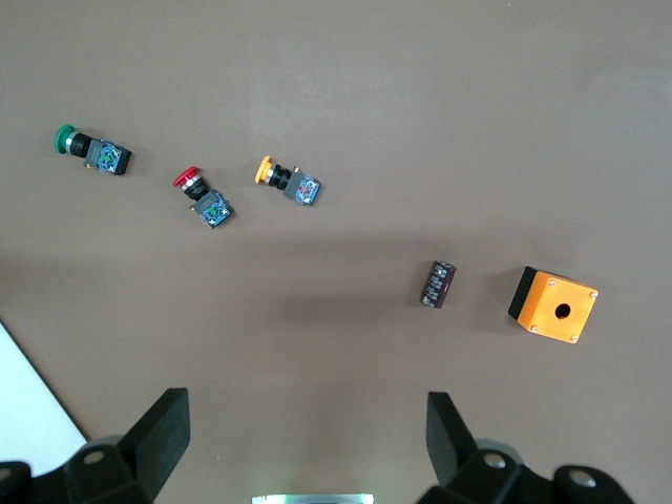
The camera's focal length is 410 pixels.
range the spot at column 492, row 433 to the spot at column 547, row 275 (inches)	10.9
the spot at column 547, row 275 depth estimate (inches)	20.6
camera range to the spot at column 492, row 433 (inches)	24.8
